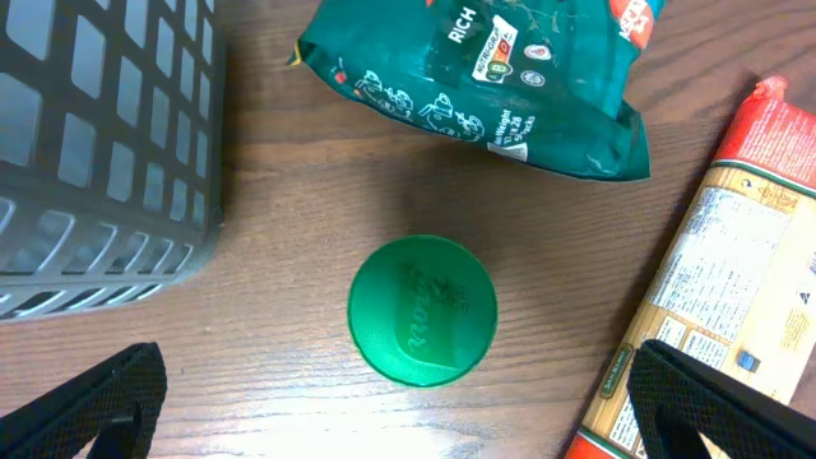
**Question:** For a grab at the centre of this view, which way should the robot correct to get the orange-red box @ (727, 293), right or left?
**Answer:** right

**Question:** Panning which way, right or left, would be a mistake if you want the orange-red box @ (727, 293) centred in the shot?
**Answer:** left

